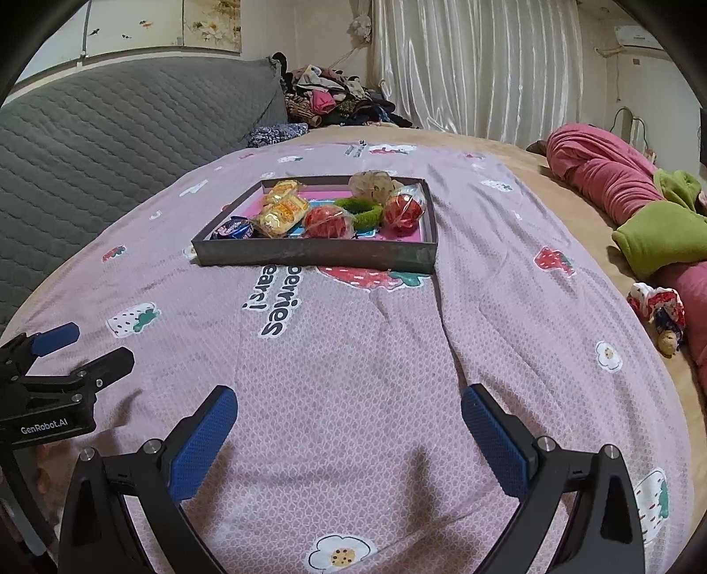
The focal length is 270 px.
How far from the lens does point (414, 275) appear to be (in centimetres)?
27.4

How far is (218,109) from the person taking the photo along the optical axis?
852 mm

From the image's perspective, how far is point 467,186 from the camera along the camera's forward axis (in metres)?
0.46

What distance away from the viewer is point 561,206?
1.481ft

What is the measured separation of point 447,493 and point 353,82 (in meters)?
2.41

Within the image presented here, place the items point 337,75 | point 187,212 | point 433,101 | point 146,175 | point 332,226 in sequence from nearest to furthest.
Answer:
point 332,226
point 187,212
point 146,175
point 337,75
point 433,101

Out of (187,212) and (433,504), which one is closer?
(433,504)

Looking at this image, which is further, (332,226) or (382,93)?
(382,93)

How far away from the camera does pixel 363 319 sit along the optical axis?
0.22 meters

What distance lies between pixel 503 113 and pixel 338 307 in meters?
2.81

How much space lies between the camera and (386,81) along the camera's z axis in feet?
5.89

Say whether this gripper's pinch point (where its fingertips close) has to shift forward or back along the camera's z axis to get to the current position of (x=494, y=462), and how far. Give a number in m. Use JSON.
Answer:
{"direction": "back", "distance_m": 0.054}

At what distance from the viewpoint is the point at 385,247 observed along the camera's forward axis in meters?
0.27

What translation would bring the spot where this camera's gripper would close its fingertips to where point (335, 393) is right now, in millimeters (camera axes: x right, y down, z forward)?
(-11, 17, 37)

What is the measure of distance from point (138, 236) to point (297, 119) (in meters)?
1.54

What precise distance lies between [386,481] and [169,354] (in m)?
0.20

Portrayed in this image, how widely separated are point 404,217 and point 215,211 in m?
0.35

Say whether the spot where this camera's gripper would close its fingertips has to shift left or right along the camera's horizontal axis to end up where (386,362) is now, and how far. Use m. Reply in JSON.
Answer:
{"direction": "right", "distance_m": 0.023}

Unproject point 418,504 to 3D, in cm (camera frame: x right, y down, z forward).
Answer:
(3.5, 10.3, 11.2)

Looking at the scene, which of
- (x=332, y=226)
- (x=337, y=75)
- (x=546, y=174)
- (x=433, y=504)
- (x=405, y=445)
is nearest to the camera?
(x=433, y=504)

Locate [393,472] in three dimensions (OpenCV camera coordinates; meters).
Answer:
(0.023, 0.089, 0.127)

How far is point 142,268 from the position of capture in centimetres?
30.7

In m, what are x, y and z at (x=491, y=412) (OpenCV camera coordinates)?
(0.051, 0.038, 0.085)

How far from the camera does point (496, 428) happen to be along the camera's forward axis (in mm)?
77

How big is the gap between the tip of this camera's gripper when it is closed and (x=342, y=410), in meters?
0.04

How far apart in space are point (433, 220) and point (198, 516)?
35.5cm
